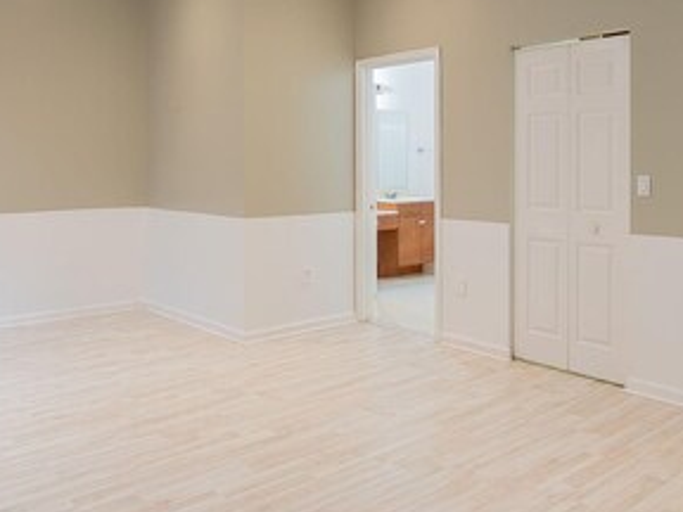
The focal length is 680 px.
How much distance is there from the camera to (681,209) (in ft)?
12.5

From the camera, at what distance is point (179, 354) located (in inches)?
196

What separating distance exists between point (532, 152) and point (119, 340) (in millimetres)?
3351

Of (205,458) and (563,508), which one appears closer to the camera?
(563,508)

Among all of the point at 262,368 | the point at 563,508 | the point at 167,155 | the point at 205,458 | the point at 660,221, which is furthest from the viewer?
the point at 167,155

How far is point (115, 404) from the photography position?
13.2 feet

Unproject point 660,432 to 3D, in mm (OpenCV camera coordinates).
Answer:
(1606, 866, 3545)

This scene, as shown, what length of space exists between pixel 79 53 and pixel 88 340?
8.15 feet

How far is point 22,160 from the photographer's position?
572 cm

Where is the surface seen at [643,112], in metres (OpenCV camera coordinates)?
(1.77, -0.85, 3.88)

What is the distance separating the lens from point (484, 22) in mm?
4636

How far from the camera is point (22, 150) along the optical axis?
572 centimetres

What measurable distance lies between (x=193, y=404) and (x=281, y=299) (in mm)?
1529

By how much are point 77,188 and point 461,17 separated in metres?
3.62

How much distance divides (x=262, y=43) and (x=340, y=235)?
1.69 meters

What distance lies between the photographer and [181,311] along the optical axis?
5981mm

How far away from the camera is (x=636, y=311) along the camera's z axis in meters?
4.05

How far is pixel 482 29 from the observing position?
183 inches

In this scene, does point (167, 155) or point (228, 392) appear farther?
point (167, 155)

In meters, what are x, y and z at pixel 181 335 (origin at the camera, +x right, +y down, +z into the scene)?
(-1.24, 0.59, 5.49)

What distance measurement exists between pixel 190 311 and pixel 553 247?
302 centimetres

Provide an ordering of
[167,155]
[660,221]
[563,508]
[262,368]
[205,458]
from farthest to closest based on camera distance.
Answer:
[167,155] → [262,368] → [660,221] → [205,458] → [563,508]

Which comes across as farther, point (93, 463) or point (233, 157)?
point (233, 157)
